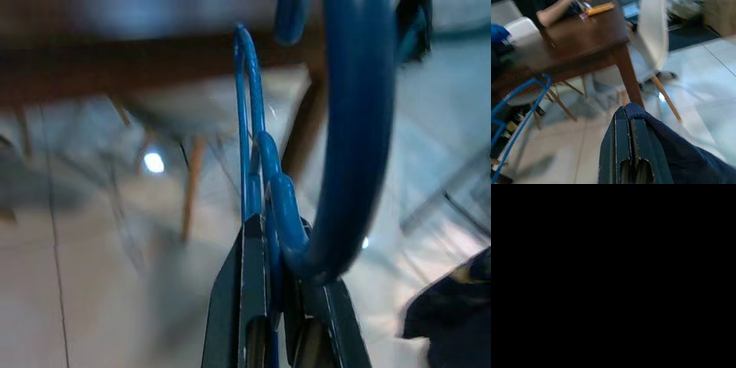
what depth is the cloth seen at <671, 145> at
Report lengths in cm. Roughly is fine. Answer in JSON. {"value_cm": 9}
Can you estimate how far the surface at <547, 15> is from the surface at <719, 118>? Report lengths in cm. Roughly is fine. Answer in JSON. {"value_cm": 123}
Give me the range from the camera to the surface at <719, 118>. Report lengths in cm. Roughly is fine. Answer in JSON. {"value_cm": 87}
What distance is the surface at <625, 155> from the camera at? Report lengths in cm. Roughly is fine. Answer in JSON. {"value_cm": 7}
what is distance between the surface at <603, 69> and the cloth seen at <671, 145>
Report lengths in cm. Roughly is fine. Answer in JSON. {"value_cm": 43}
